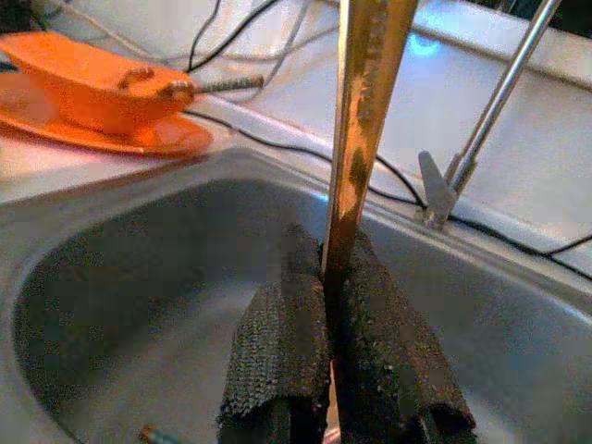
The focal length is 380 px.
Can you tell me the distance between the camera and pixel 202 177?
36.6 cm

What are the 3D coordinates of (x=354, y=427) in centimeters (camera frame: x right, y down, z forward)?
(1.0, 3.5, 6.1)

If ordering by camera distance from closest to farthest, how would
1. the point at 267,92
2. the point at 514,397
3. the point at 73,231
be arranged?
the point at 73,231 → the point at 514,397 → the point at 267,92

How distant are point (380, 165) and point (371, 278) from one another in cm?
42.2

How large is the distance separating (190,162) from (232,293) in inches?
6.41

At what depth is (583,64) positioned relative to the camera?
1.232 ft

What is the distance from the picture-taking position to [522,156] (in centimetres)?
44.1

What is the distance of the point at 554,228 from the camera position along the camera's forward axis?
0.457 meters

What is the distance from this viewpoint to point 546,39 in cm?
37.7

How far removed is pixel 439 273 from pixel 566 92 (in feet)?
0.795

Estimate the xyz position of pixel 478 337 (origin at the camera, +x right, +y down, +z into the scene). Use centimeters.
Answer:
(20.2, 13.1, 40.7)

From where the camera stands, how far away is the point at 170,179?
0.333 m

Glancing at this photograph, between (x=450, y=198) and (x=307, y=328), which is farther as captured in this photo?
(x=450, y=198)

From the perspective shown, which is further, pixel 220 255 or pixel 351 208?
pixel 220 255

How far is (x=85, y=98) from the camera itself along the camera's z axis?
12.64 inches

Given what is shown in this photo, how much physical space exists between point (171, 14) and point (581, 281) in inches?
24.87

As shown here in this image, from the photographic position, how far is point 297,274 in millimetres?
72
